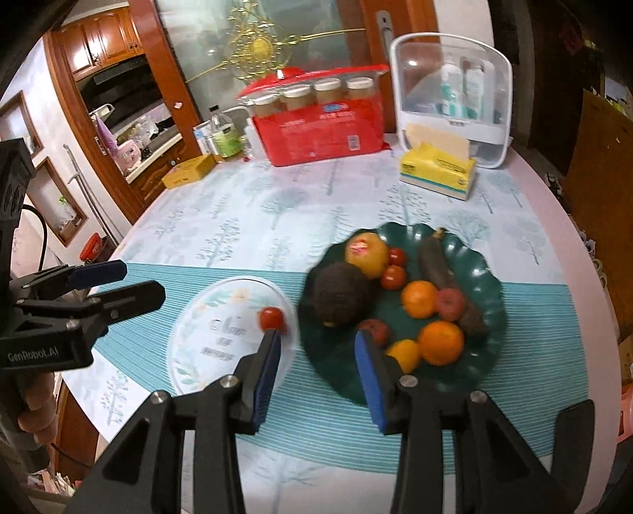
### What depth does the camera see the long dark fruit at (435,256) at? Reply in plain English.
Seen from the camera, the long dark fruit at (435,256) lies at a depth of 26.0cm.

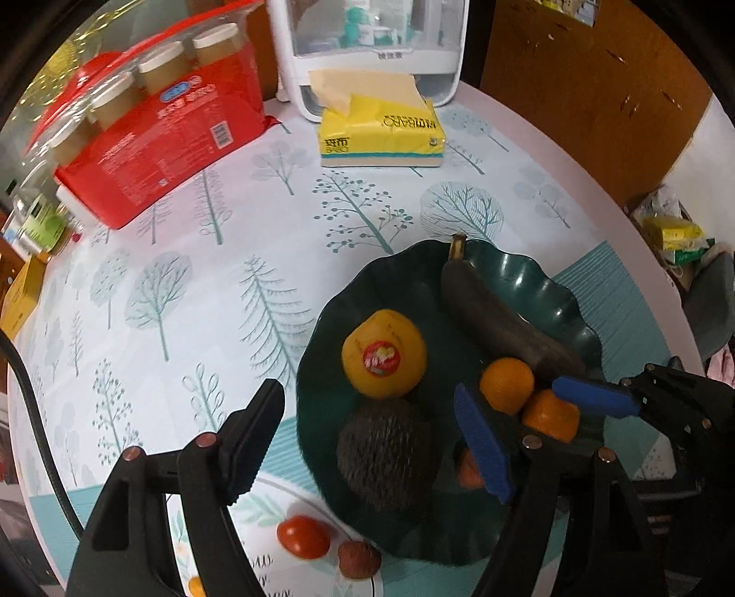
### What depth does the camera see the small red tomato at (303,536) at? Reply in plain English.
Seen from the camera, the small red tomato at (303,536) lies at a depth of 13.4cm.

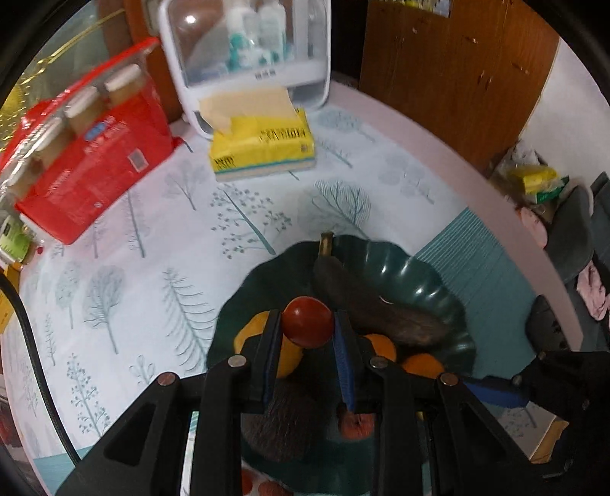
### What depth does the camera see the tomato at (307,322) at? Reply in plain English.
Seen from the camera, the tomato at (307,322) lies at a depth of 11.0cm.

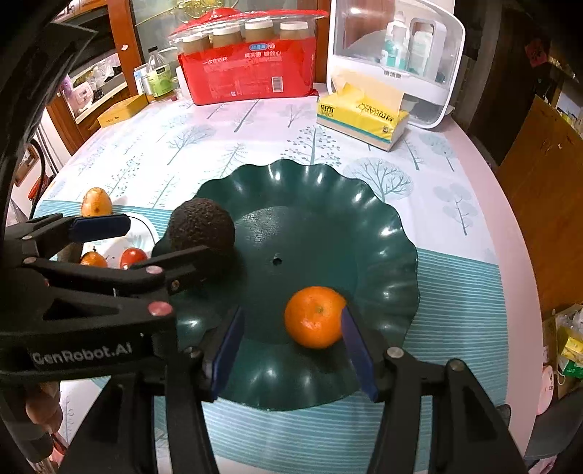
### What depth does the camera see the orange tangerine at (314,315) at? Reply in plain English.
Seen from the camera, the orange tangerine at (314,315) lies at a depth of 14.2cm.

